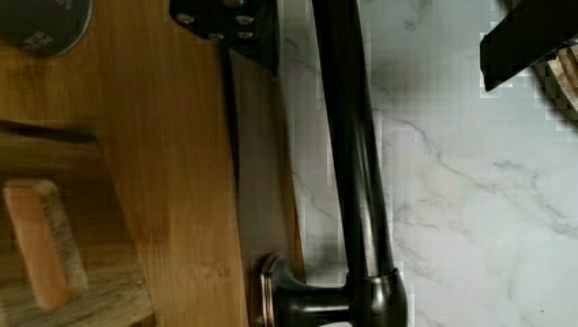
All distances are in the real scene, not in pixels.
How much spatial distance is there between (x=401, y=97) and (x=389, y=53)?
0.03 metres

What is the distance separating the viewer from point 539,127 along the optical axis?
0.26 m

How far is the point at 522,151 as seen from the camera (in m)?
0.26

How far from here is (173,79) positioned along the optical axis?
16.6cm

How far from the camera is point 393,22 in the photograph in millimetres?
275

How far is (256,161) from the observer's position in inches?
8.28

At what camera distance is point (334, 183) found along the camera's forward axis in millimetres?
280

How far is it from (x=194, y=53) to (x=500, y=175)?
19.9 centimetres

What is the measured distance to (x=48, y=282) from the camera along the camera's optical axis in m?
0.12

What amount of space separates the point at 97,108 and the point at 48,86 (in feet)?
0.08

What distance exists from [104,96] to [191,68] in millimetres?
38

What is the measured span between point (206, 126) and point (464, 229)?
18.2 cm

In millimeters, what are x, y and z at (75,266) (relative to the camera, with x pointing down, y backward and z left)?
(34, -135, 70)

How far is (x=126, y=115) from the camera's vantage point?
0.17 meters

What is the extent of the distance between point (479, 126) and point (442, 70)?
0.138 ft

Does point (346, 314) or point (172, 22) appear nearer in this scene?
point (172, 22)

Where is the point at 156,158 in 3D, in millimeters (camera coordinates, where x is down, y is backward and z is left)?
(0, -166, 55)

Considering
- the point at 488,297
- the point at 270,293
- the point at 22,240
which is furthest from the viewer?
the point at 488,297

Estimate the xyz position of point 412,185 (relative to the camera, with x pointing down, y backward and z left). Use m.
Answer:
(0.017, -0.270, -0.075)

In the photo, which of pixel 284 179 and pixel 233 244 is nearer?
pixel 233 244

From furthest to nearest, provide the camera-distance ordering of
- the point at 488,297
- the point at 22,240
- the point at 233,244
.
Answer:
1. the point at 488,297
2. the point at 233,244
3. the point at 22,240

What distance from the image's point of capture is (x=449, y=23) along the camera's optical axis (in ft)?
0.88
